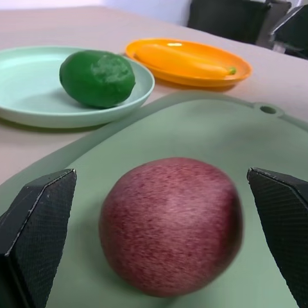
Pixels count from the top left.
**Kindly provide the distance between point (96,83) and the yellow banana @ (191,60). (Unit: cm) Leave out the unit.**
19.9

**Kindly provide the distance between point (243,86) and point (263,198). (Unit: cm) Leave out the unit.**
33.0

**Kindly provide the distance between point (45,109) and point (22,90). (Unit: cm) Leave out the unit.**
5.3

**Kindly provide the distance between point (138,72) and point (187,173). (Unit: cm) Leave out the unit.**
23.3

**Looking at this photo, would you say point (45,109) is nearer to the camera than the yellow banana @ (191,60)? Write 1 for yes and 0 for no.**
1

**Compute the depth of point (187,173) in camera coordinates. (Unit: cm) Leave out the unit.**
10.4

